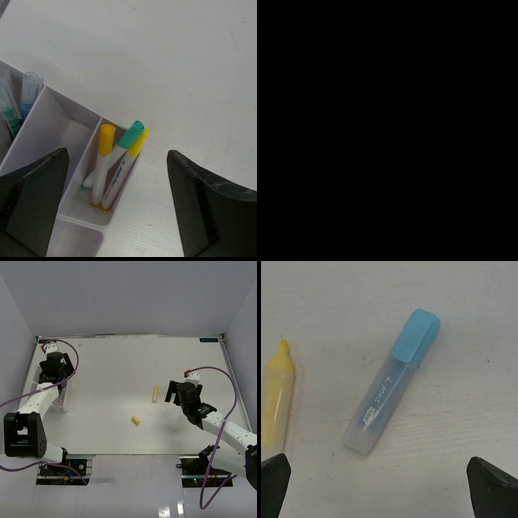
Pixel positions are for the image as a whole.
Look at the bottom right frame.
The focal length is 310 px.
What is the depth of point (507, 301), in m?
0.239
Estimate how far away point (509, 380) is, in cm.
23.2
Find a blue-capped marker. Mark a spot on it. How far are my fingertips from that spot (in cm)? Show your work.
Where the fingertips would meet: at (377, 464), depth ≈ 14.9 cm
Blue-capped marker: at (392, 382), depth ≈ 23.0 cm
Forward = object depth - fingertip depth = 23.0 - 14.9 = 8.1 cm
Right of the fingertips ≈ 0.8 cm
Down from the fingertips ≈ -5.2 cm
Total distance = √(forward² + right² + down²) = √(8.1² + 0.8² + (-5.2)²) = 9.7 cm
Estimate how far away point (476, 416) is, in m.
0.231
